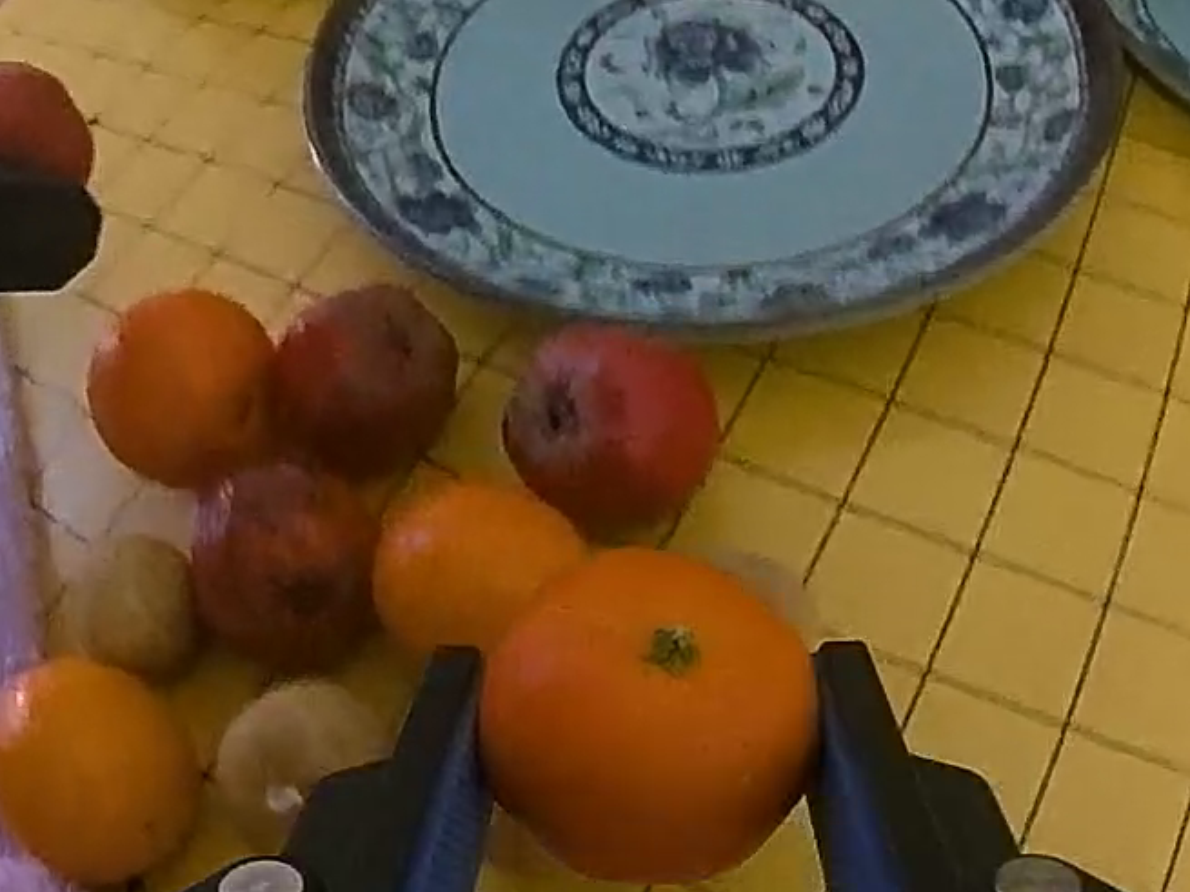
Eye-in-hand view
the orange at (649, 705) grip opening (inches)	1.3
the small brown round fruit at (2, 115)–the orange at (649, 705) distance (inches)	5.2
